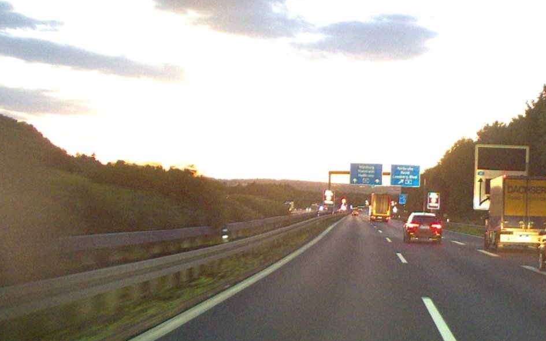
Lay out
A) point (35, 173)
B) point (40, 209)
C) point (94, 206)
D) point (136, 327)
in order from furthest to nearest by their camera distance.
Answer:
point (94, 206)
point (136, 327)
point (35, 173)
point (40, 209)

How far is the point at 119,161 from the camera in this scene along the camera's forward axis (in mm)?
22179

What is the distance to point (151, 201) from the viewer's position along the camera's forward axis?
1841cm

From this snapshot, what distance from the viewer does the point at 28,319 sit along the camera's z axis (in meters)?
11.5

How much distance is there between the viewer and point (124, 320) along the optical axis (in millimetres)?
13538

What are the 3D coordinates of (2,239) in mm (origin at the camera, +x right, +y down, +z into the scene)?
(-2709, 675, 9827)

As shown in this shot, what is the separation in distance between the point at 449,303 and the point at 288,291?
3842mm

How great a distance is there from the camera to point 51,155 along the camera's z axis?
12.0 meters

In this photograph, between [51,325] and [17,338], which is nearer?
[17,338]

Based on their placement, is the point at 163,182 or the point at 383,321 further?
the point at 163,182

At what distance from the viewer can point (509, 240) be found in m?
36.1

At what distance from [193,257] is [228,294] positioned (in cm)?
125

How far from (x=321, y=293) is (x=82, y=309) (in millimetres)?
5297

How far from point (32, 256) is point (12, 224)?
545mm

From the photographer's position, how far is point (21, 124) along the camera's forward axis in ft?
38.9

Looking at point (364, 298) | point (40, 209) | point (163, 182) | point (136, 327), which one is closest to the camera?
point (40, 209)

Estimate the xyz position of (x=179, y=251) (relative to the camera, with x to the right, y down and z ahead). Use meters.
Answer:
(-1.95, 1.63, 20.03)

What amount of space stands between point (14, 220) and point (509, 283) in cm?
1317

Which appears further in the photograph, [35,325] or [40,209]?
[35,325]

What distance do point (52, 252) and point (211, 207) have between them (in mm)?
11015

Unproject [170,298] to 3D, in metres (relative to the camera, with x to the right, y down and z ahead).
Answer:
(-1.81, 2.17, 16.89)

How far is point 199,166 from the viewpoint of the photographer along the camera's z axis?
2235cm

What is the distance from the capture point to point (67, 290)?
11270mm
